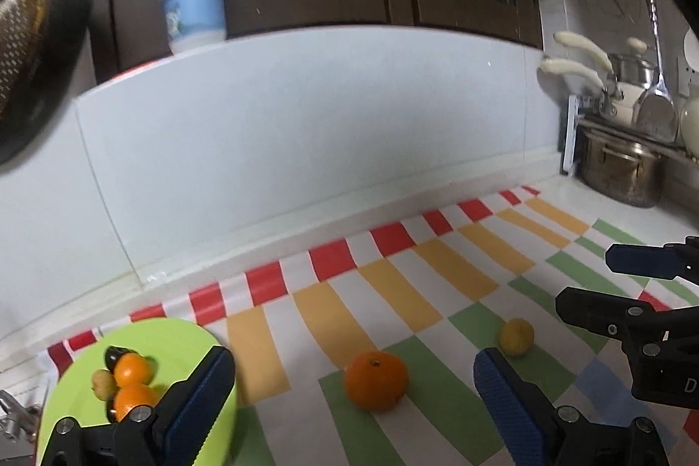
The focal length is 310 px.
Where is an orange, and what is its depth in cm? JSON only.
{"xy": [375, 379], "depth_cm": 17.8}
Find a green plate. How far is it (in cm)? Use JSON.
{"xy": [181, 354], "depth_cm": 22.9}
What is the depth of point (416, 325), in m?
0.249
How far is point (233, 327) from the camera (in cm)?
27.1
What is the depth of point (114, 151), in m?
0.203
